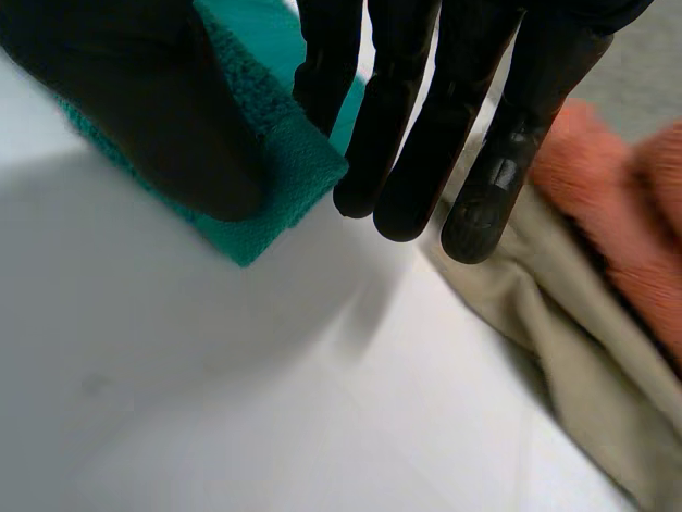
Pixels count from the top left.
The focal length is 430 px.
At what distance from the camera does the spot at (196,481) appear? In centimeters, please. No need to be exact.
10

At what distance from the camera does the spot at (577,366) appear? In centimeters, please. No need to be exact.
19

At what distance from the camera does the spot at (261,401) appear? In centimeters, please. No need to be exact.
12

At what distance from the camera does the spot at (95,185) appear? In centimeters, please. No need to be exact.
12

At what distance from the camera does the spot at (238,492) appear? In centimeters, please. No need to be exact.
10

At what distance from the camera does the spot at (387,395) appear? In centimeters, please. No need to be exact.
15

